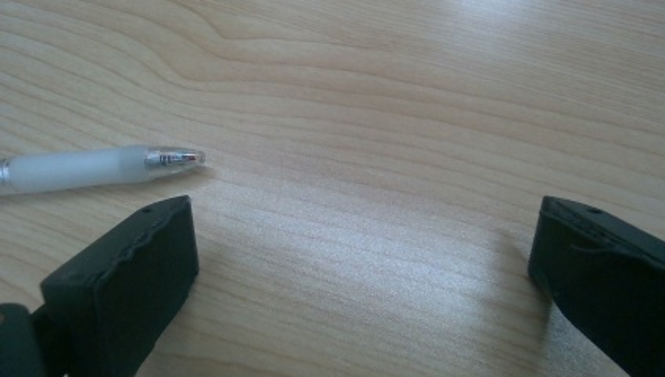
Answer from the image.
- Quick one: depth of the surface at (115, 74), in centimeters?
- 13 centimeters
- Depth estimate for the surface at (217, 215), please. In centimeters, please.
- 10 centimeters
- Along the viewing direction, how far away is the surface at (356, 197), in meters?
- 0.11 meters
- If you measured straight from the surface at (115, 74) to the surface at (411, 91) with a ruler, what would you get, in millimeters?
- 113 millimeters
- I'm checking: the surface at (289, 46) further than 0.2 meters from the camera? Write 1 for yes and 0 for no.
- 0
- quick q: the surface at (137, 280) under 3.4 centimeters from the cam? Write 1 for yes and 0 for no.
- 0
